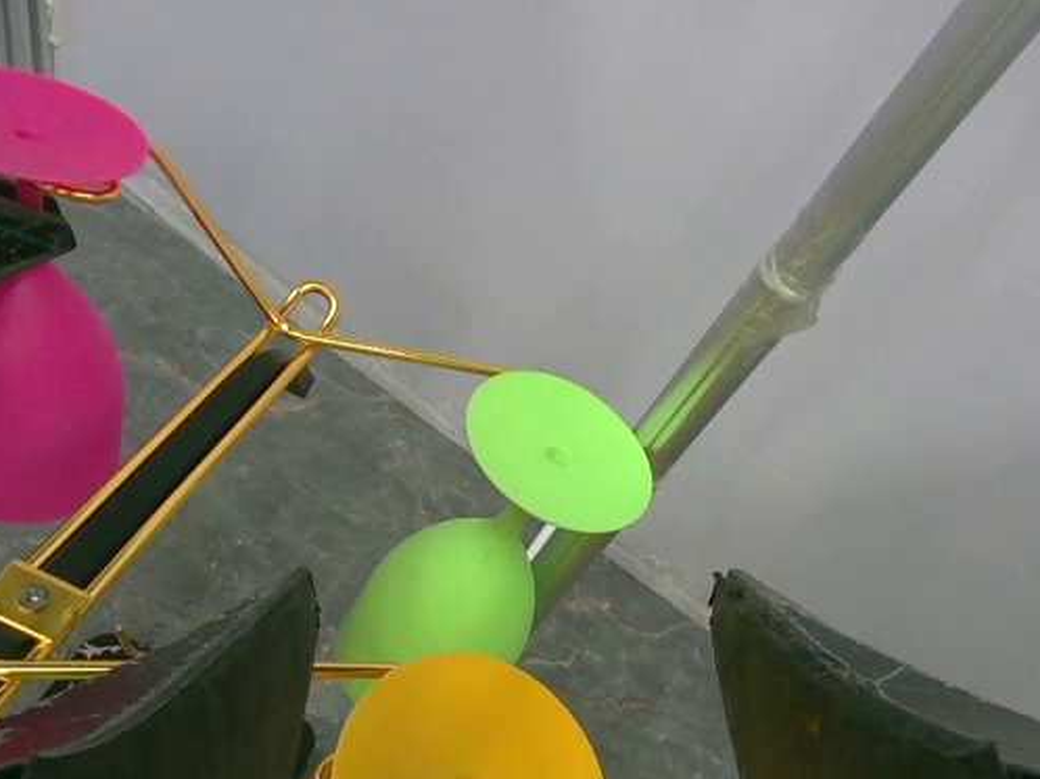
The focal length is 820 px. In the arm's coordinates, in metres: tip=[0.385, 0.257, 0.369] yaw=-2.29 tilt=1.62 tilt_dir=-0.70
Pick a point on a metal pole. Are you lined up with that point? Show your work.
Metal pole: pixel (988, 32)
Going straight down, the gripper lands at: (405, 759)
Offset right in the picture ~ 0.089 m
Offset up in the picture ~ 0.127 m
Picture right, in the arm's axes = (cos(yaw), sin(yaw)) = (cos(-2.29), sin(-2.29)) = (-0.659, -0.752)
Picture up, in the arm's axes = (-sin(yaw), cos(yaw)) = (0.752, -0.659)
Move = offset right * picture right + offset up * picture up = 0.089 * (-0.659, -0.752) + 0.127 * (0.752, -0.659) = (0.037, -0.151) m
Goal = tip + move = (0.385, 0.257) + (0.037, -0.151) = (0.422, 0.106) m
Length of the move = sqrt(0.037**2 + (-0.151)**2) = 0.155 m
Lined up (within 0.02 m)? 0.155 >= 0.02, so no
